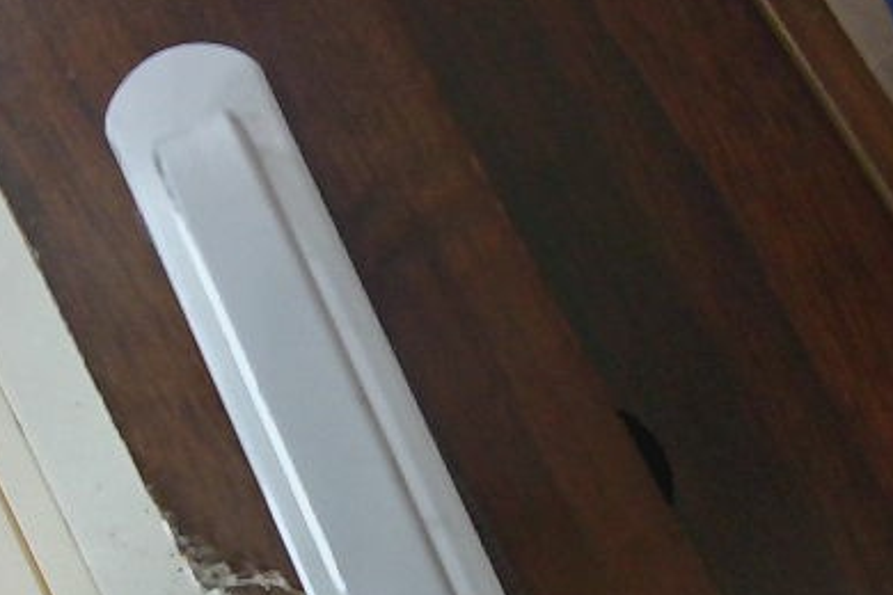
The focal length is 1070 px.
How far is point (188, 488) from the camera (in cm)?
18.3
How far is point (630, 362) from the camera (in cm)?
26.3
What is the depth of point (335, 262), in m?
0.16
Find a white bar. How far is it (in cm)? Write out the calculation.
Position in the image: (374, 522)
Endpoints: (280, 531), (441, 460)
Size in the image = √((441 − 280)² + (531 − 460)²) = 176 px
Real size ≈ 2.6 cm
Distance = focal length × real size / size in the image = 1070 × 2.6 / 176 = 15.8 cm
